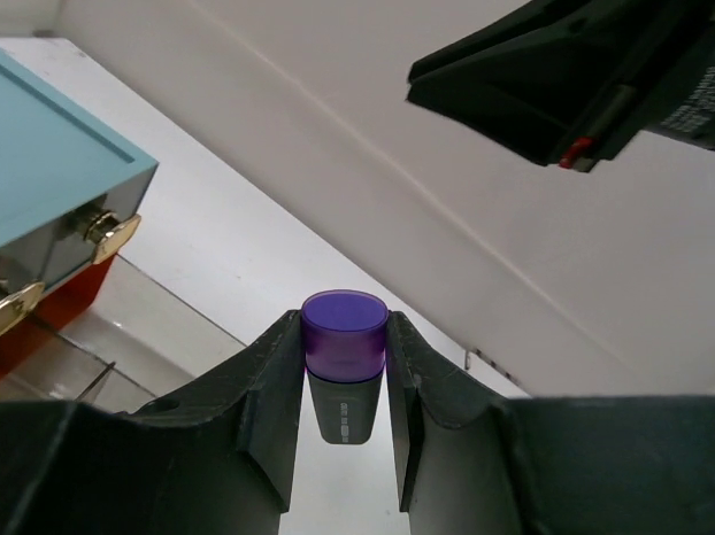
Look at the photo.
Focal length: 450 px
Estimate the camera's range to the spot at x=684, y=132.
About 20.2 cm.

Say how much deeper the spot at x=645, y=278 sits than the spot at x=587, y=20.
About 38.7 cm.

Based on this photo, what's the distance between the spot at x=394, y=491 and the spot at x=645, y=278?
About 41.8 cm.

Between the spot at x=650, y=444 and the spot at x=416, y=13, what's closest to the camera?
The spot at x=650, y=444.

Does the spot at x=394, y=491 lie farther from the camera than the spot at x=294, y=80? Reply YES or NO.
NO.

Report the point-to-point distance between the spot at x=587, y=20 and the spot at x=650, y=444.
About 20.1 cm.

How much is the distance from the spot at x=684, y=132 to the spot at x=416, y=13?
About 38.4 cm.

